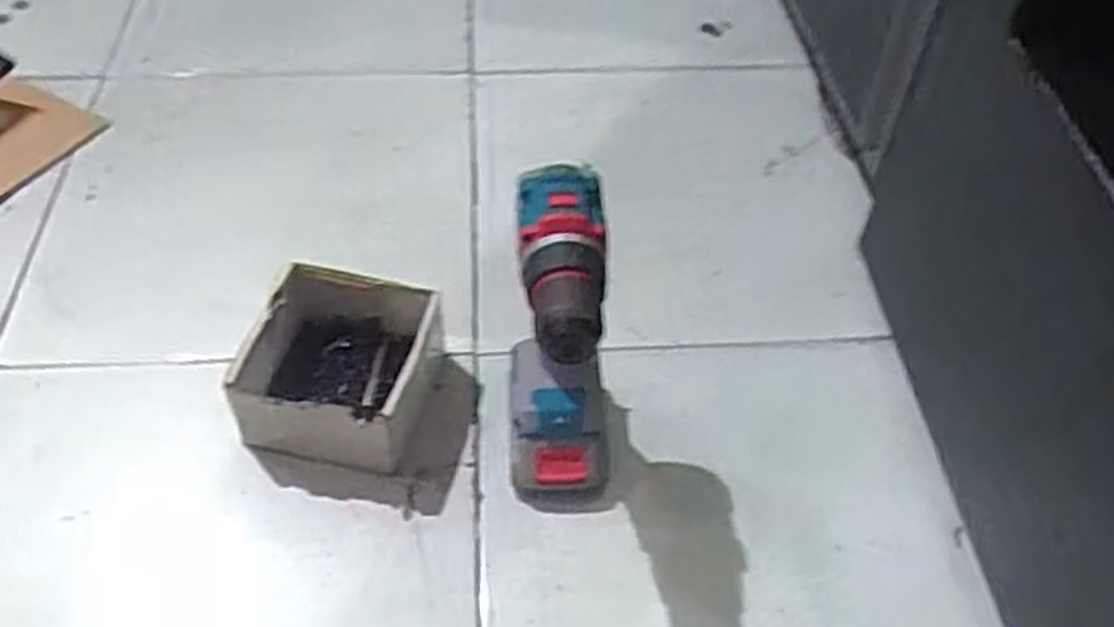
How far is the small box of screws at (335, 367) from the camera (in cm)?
76.1
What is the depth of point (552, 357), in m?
0.636
